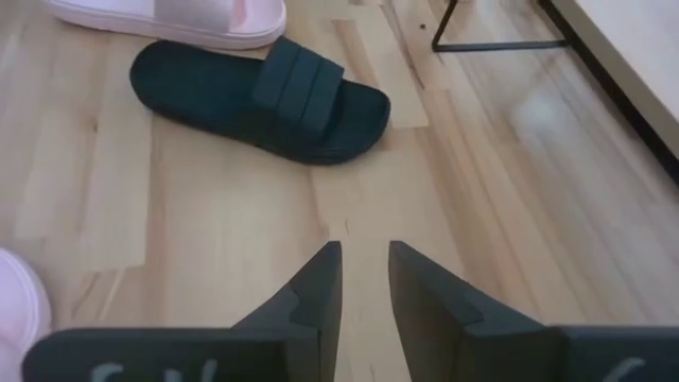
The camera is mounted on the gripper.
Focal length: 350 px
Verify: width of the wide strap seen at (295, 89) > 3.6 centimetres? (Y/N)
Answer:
Y.
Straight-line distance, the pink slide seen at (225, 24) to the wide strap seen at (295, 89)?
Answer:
Approx. 13.9 centimetres.
